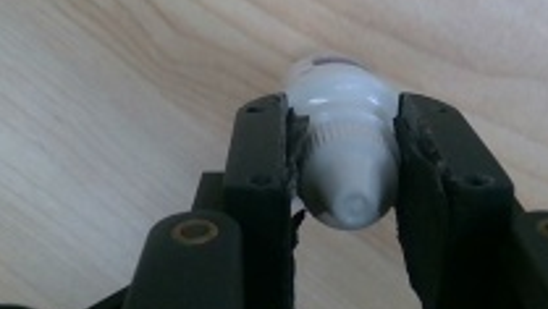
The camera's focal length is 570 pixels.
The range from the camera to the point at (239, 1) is 16.6 cm.
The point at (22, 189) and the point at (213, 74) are 7.3 cm apart.
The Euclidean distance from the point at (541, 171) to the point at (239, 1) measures 10.7 cm.
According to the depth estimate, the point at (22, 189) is 18.6 cm from the camera.
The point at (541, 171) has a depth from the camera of 17.5 cm.
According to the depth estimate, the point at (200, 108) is 17.6 cm from the camera.
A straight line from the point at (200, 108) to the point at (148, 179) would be 2.9 cm long.
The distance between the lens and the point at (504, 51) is 16.6 cm.
